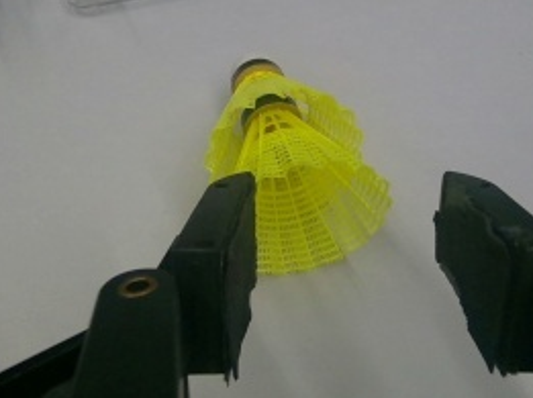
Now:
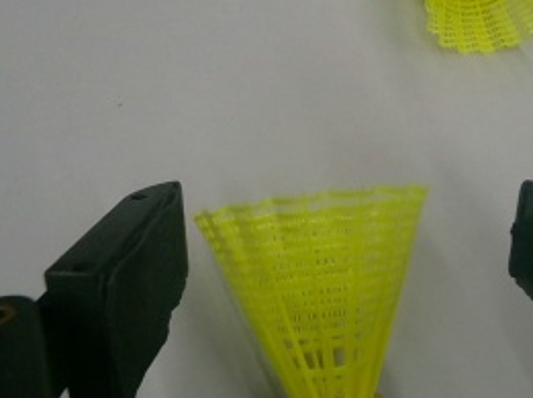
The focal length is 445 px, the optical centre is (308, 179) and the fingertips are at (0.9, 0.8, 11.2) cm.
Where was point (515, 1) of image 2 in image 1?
[334, 214]
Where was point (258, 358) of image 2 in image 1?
out of view
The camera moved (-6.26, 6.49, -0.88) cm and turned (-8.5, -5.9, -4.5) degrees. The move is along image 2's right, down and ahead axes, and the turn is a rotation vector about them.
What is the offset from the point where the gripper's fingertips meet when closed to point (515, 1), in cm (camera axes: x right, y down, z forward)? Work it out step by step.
Match in image 1: (334, 214)
Lens distortion: small
Corrected for the turn = (334, 214) rotated by (8.5, 5.9, 4.5) degrees = (380, 152)
Parallax in y = 152 - 1 = 151 px
Pixels from centre = 152 - 179 = -27 px
Depth = (focal length × move down - pixels from centre × move ahead) / parallax = (445 × 6.49 - (-27) × (-0.88)) / 151 = (2888.05 - 23.76) / 151 = 2864.29 / 151 = 19.0 cm
Right of the camera = (x - centre x) × depth / focal length = (515 - 308) × 19.0 / 445 = 8.8 cm
Down from the camera = (y - centre y) × depth / focal length = (1 - 179) × 19.0 / 445 = -7.6 cm
Offset = (right, down, depth) - fingertips = (8.8, -7.6, 19.0) - (0.9, 0.8, 11.2) = (7.9, -8.4, 7.8) cm
If I closed now, would that point be between the fingertips? no
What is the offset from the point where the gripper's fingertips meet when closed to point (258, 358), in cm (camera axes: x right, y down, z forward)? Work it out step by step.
Match in image 1: out of view, so can't triangulate
Depth ≈ 13.5 cm
Right of the camera = (x - centre x) × depth / focal length = (258 - 308) × 13.5 / 445 = -1.5 cm
Down from the camera = (y - centre y) × depth / focal length = (358 - 179) × 13.5 / 445 = 5.4 cm
Offset = (right, down, depth) - fingertips = (-1.5, 5.4, 13.5) - (0.9, 0.8, 11.2) = (-2.4, 4.6, 2.3) cm
If I closed now, would that point be between the fingertips? no
